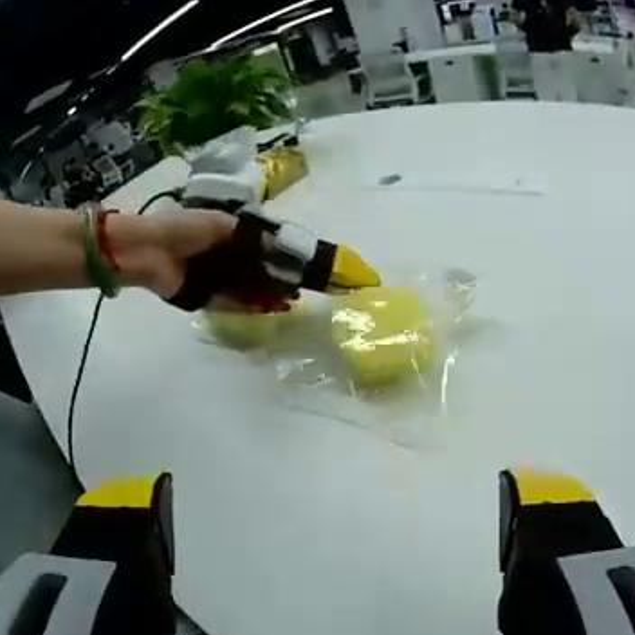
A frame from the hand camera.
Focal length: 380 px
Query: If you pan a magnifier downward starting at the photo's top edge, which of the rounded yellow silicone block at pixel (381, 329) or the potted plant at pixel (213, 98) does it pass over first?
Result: the potted plant
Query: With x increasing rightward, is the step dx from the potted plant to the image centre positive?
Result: yes
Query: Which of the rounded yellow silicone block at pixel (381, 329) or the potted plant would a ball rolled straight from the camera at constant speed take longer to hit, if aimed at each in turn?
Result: the potted plant
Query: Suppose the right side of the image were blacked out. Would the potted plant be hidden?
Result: no
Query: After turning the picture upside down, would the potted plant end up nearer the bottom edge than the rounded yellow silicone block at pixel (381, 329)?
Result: yes
